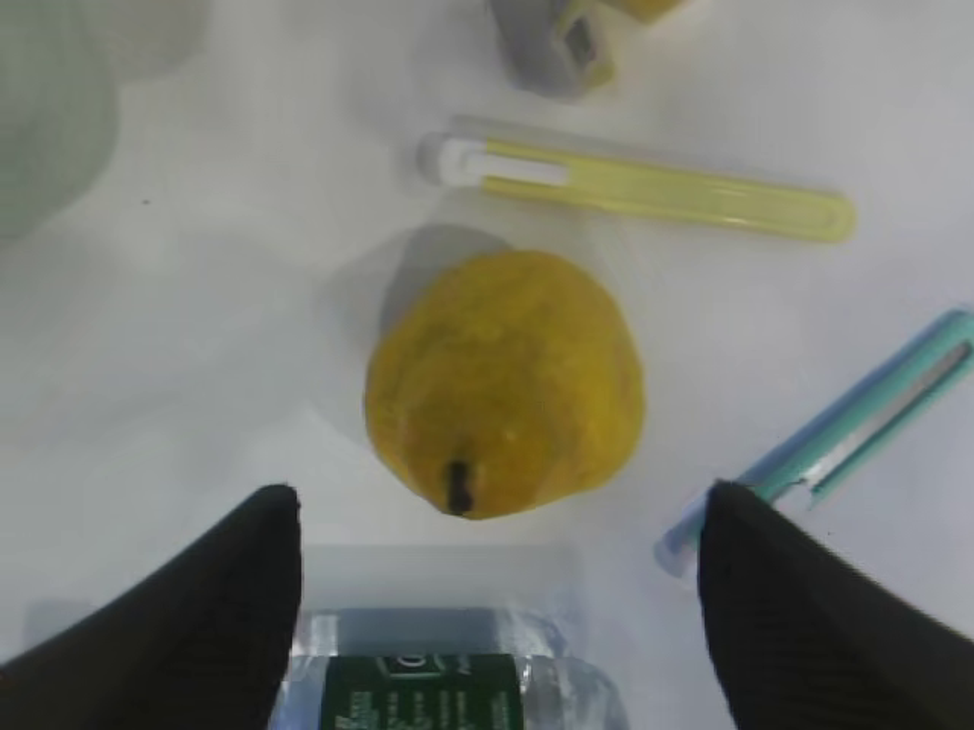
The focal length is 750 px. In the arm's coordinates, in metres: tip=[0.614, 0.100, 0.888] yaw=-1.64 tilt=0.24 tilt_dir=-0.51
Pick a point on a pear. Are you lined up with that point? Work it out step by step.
Pear: pixel (504, 385)
Where the gripper would land: (486, 485)
Error right in the image ≈ 0.005 m
Error up in the image ≈ 0.017 m
Image right, in the arm's axes = (cos(yaw), sin(yaw)) = (cos(-1.64), sin(-1.64)) = (-0.069, -0.998)
Image up, in the arm's axes = (-sin(yaw), cos(yaw)) = (0.998, -0.069)
Move = error right × image right + error up × image up = 0.005 × (-0.069, -0.998) + 0.017 × (0.998, -0.069) = (0.017, -0.006) m
Target = tip + move = (0.614, 0.100) + (0.017, -0.006) = (0.631, 0.094) m
Distance to move = √(0.017² + (-0.006)²) = 0.018 m
Lined up (within 0.02 m)? 0.018 < 0.02, so yes
